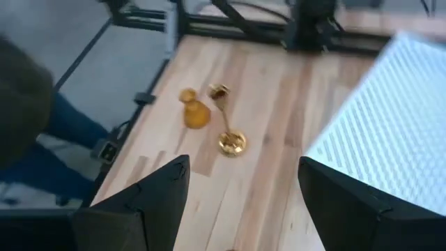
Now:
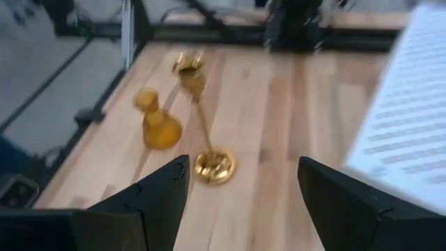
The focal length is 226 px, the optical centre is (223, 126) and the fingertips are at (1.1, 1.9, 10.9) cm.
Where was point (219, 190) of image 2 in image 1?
[234, 160]
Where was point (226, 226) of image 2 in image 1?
[236, 184]
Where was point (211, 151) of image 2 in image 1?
[229, 133]
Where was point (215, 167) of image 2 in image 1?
[232, 145]
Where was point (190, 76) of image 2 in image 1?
[219, 99]
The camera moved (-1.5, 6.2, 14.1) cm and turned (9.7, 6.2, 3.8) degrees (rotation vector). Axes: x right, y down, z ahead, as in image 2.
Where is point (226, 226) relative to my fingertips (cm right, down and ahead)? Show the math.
In image 1: (236, 184)
Lens distortion: small
Corrected for the turn = (236, 184) rotated by (-9.7, -6.2, -3.8) degrees = (217, 227)
Disparity in x = 217 − 226 = -9 px, too small to triangulate
Depth by eye ≈ 29.8 cm
Right of the camera = (x − centre x) × depth / focal length = (226 − 223) × 29.8 / 226 = 0.4 cm
Down from the camera = (y − centre y) × depth / focal length = (226 − 126) × 29.8 / 226 = 13.2 cm
Offset = (right, down, depth) − fingertips = (0.4, 13.2, 29.8) − (1.1, 1.9, 10.9) = (-0.7, 11.3, 18.9) cm
Between the fingers? no
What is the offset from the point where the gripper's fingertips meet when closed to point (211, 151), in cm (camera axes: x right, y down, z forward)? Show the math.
In image 1: (229, 133)
Lens distortion: small
Corrected for the turn = (229, 133) rotated by (-9.7, -6.2, -3.8) degrees = (206, 172)
Disparity in y = 172 − 151 = 21 px
Pixels from centre = 172 − 126 = 46 px
Depth = (focal length × move down − pixels from centre × move ahead) / disparity = (226 × 6.2 − 46 × 14.1) / 21 = (1401.2 − 648.6) / 21 = 752.6 / 21 = 35.8 cm
Right of the camera = (x − centre x) × depth / focal length = (211 − 223) × 35.8 / 226 = -1.9 cm
Down from the camera = (y − centre y) × depth / focal length = (151 − 126) × 35.8 / 226 = 4.0 cm
Offset = (right, down, depth) − fingertips = (-1.9, 4.0, 35.8) − (1.1, 1.9, 10.9) = (-3.0, 2.1, 24.9) cm
Between the fingers? no
